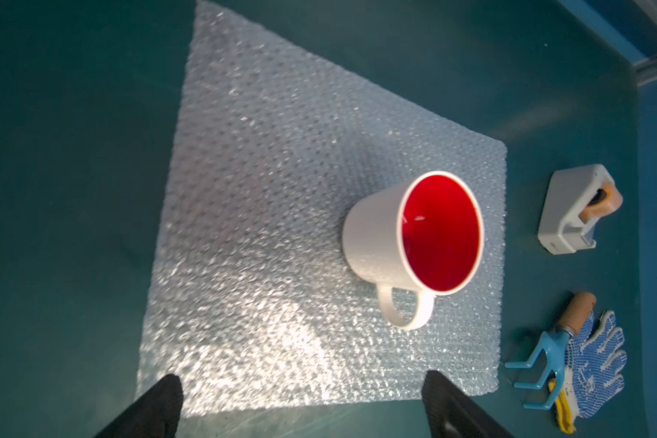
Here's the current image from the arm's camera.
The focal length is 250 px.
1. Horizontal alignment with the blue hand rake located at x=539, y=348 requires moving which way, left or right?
Right
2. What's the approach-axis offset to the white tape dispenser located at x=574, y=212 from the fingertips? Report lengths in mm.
About 234 mm
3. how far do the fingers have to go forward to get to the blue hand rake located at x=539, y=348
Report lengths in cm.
About 14.8 cm
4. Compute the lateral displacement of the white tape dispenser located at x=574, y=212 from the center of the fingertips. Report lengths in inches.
Right by 14.2 in
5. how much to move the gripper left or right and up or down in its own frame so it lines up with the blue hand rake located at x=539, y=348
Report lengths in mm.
Right by 300 mm; down by 181 mm
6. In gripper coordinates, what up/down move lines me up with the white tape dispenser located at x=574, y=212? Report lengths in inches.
Down by 1.7 in
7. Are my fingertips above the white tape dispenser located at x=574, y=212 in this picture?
No
